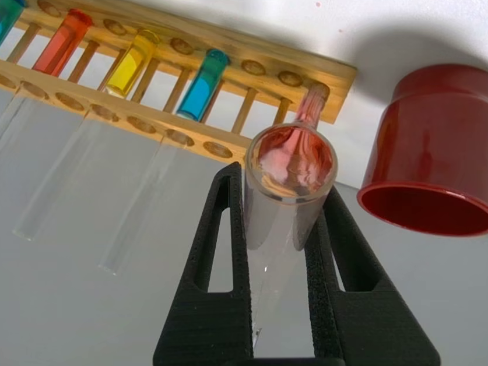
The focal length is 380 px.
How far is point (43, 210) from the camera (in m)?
0.253
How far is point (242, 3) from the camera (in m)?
0.246
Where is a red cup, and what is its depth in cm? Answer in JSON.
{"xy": [426, 115], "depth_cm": 22.2}
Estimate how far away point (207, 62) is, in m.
0.283
